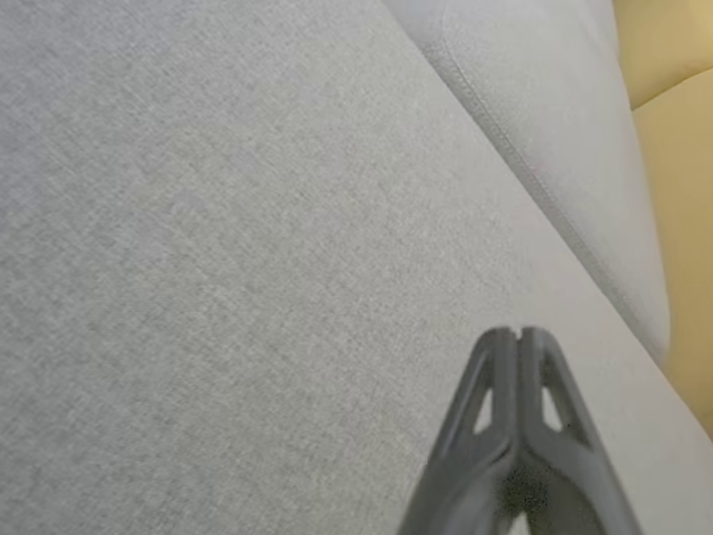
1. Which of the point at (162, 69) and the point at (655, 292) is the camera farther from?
point at (655, 292)
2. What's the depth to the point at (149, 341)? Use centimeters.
20.5
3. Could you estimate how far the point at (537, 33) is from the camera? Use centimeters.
83.9
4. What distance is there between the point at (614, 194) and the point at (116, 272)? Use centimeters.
71.1
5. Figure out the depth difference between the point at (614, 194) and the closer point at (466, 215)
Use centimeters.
41.1
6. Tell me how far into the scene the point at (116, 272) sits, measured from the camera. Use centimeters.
20.7
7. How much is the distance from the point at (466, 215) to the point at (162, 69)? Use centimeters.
18.5
